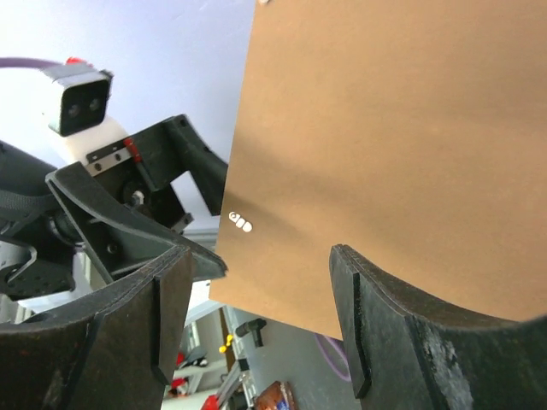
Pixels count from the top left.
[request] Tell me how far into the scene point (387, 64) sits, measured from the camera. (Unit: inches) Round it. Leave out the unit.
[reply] 10
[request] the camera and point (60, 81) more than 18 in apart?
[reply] No.
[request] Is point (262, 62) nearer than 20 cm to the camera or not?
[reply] No.
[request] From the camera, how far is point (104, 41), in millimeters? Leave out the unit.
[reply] 485
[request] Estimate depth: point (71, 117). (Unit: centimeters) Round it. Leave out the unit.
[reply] 23
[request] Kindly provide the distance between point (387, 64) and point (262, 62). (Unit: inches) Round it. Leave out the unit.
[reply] 4
